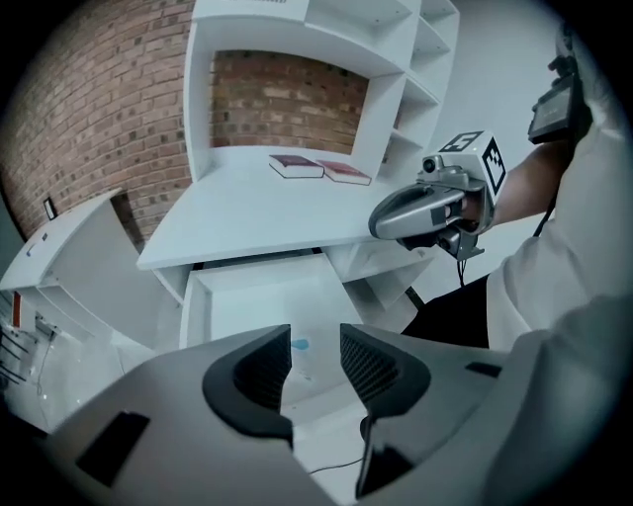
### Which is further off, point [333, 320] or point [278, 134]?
point [278, 134]

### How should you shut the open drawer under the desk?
Push its front in gently, keeping it straight

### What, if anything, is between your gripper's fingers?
Nothing, they're empty

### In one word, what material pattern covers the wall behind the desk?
Brick

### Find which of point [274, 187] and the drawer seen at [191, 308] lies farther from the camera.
point [274, 187]

